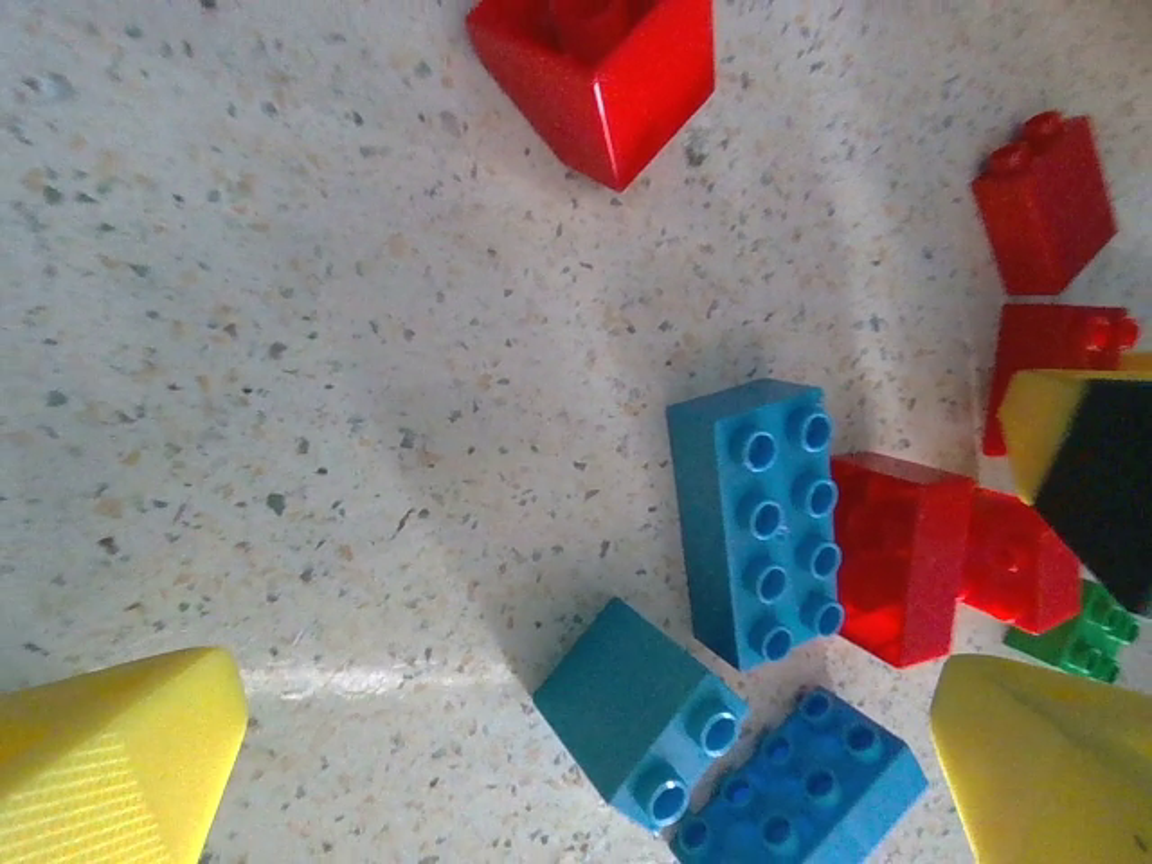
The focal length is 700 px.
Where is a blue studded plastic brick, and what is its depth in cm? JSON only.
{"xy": [634, 706], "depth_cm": 14.2}
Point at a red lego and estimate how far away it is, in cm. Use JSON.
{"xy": [605, 76], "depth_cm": 11.4}
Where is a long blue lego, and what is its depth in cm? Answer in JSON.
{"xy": [825, 783], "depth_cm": 17.9}
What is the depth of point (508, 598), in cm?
15.7
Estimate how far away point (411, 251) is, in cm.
13.4
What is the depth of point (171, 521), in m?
0.125
